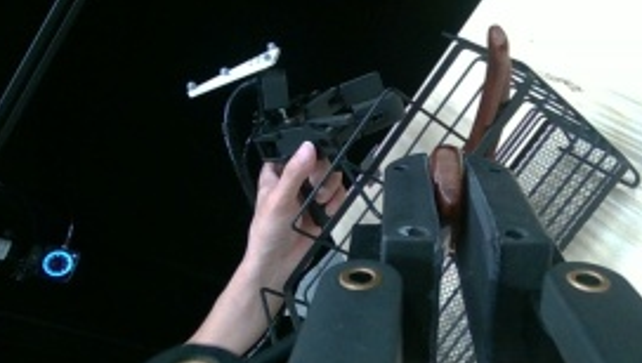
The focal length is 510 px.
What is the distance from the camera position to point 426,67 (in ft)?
3.836

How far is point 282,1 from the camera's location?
1.049m

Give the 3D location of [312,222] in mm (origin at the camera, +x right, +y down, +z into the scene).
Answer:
(-6, 36, 465)

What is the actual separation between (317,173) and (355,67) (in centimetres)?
75.3

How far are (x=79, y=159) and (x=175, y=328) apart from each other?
1.542 ft

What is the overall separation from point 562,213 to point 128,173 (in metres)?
1.011

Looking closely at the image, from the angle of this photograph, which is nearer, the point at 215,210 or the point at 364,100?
the point at 364,100

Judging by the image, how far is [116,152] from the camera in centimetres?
113.7

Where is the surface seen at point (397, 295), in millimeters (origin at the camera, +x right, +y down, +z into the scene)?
(10, 15, 66)

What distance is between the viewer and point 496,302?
73mm

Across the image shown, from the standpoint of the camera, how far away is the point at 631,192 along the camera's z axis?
1.004 ft

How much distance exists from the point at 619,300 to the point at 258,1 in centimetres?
106.3

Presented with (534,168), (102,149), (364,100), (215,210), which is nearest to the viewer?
(534,168)

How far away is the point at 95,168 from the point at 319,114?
0.829 meters

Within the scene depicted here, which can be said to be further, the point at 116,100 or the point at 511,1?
the point at 116,100

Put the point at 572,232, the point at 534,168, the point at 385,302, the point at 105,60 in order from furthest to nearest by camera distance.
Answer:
1. the point at 105,60
2. the point at 534,168
3. the point at 572,232
4. the point at 385,302

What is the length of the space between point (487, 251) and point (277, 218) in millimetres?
374

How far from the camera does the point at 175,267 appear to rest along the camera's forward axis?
1326 mm

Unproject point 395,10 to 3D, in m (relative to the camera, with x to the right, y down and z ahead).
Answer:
(0.164, -0.376, 1.100)

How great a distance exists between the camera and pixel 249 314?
1.573 feet

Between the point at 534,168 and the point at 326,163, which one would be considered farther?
the point at 326,163

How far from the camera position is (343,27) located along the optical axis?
1.097m

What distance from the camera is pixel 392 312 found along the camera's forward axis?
63 millimetres
